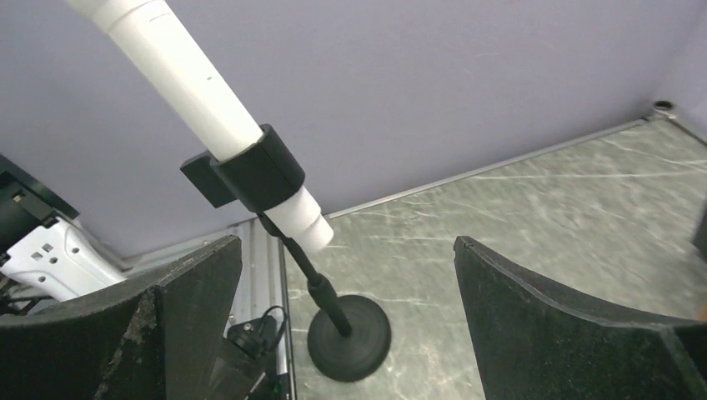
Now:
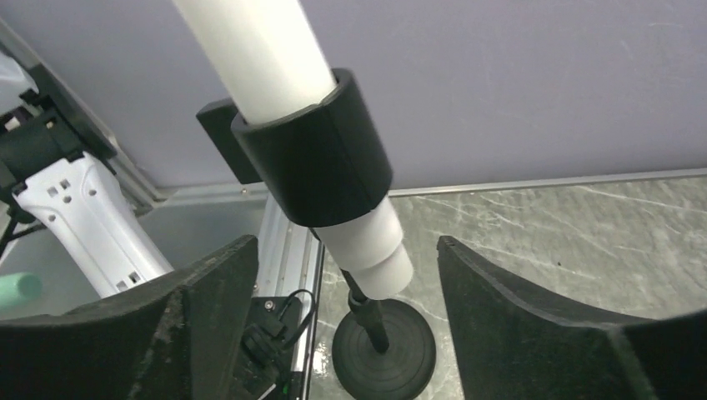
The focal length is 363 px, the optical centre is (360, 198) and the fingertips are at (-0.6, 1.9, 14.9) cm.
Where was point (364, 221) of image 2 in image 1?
[294, 201]
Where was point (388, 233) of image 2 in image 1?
[310, 208]
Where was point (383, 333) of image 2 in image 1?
[343, 316]
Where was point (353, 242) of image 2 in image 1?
[290, 215]
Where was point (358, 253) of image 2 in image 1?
[295, 221]
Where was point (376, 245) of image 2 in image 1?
[304, 215]
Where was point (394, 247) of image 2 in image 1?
[318, 215]
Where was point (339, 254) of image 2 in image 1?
[284, 225]
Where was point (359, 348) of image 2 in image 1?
[329, 338]
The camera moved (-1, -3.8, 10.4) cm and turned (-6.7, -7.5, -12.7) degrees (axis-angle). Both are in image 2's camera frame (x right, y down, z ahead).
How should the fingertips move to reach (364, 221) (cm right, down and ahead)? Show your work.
In image 1: (294, 201)
Lens distortion: small
Corrected for the turn = (294, 201) rotated by (6.7, 7.5, 12.7) degrees = (347, 150)
Parallax in y = 150 - 221 = -71 px
Pixels from centre = 150 - 198 = -48 px
Depth = (focal length * move down - pixels from centre * move ahead) / parallax = (363 * (-3.8) - (-48) * 10.4) / (-71) = (-1379.4 - (-499.2)) / (-71) = -880.2 / (-71) = 12.4 cm
Right of the camera = (x - centre x) * depth / focal length = (364 - 360) * 12.4 / 363 = 0.1 cm
Down from the camera = (y - centre y) * depth / focal length = (221 - 198) * 12.4 / 363 = 0.8 cm
Offset = (right, down, depth) - fingertips = (0.1, 0.8, 12.4) - (-0.6, 1.9, 14.9) = (0.7, -1.1, -2.5) cm
Between the fingers? no
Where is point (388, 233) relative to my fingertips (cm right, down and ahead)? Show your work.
In image 1: (310, 208)
Lens distortion: small
Corrected for the turn = (310, 208) rotated by (6.7, 7.5, 12.7) degrees = (361, 160)
Parallax in y = 160 - 233 = -73 px
Pixels from centre = 160 - 198 = -38 px
Depth = (focal length * move down - pixels from centre * move ahead) / parallax = (363 * (-3.8) - (-38) * 10.4) / (-73) = (-1379.4 - (-395.2)) / (-73) = -984.2 / (-73) = 13.5 cm
Right of the camera = (x - centre x) * depth / focal length = (388 - 360) * 13.5 / 363 = 1.0 cm
Down from the camera = (y - centre y) * depth / focal length = (233 - 198) * 13.5 / 363 = 1.3 cm
Offset = (right, down, depth) - fingertips = (1.0, 1.3, 13.5) - (-0.6, 1.9, 14.9) = (1.6, -0.6, -1.4) cm
Between the fingers? maybe
